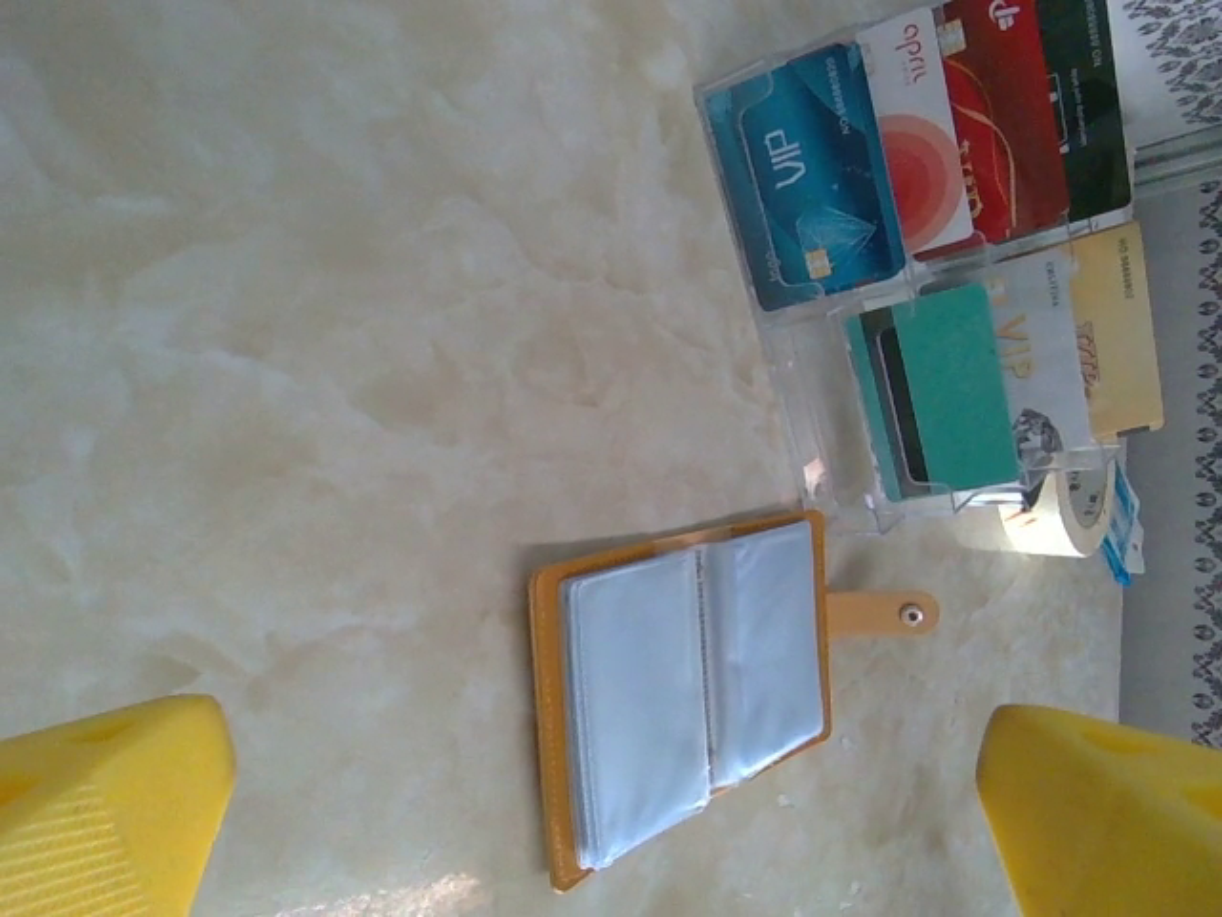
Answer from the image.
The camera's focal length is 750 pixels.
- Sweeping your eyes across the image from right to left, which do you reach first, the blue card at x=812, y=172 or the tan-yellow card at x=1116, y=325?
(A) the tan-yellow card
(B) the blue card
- A
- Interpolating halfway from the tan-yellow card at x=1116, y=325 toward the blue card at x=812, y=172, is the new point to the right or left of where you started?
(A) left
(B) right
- A
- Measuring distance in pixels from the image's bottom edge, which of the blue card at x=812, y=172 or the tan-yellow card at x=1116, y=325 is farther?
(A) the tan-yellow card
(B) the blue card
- B
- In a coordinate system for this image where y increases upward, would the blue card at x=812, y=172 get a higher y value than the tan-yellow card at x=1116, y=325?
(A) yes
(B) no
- A
